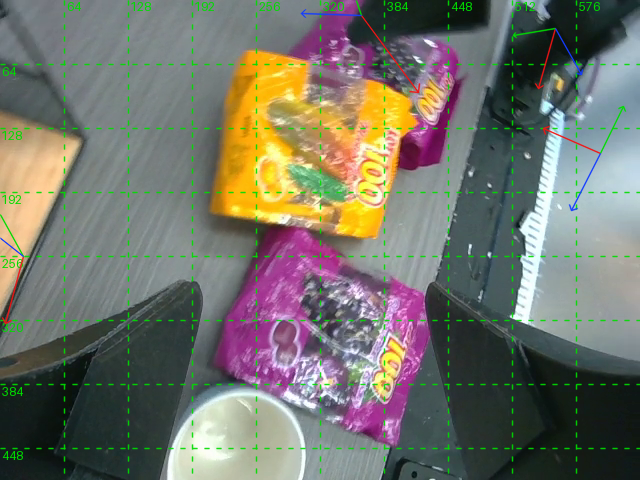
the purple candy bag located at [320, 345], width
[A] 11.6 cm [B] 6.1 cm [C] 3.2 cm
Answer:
A
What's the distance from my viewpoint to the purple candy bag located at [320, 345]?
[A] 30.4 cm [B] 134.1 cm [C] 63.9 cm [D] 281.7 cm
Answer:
A
